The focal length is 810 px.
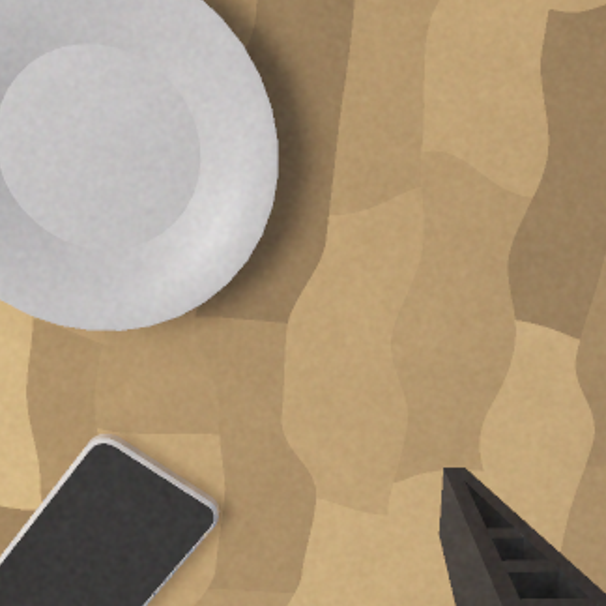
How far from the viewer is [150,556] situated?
1.360 ft

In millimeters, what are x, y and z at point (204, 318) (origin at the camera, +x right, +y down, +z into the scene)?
(-46, 8, 384)

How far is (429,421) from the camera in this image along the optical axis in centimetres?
40.0

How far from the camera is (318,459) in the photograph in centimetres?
40.7

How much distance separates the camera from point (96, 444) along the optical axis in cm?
39.5

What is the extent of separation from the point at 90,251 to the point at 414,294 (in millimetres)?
149

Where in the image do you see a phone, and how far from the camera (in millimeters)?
(81,569), 417 millimeters

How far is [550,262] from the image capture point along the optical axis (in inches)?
14.79

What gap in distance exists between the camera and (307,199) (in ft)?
1.204

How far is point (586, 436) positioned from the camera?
0.403 metres

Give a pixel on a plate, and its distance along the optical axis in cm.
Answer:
(88,139), 35.5 cm

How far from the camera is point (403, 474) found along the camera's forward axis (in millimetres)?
409

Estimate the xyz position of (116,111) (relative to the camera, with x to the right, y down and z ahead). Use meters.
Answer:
(-0.079, -0.081, 0.352)
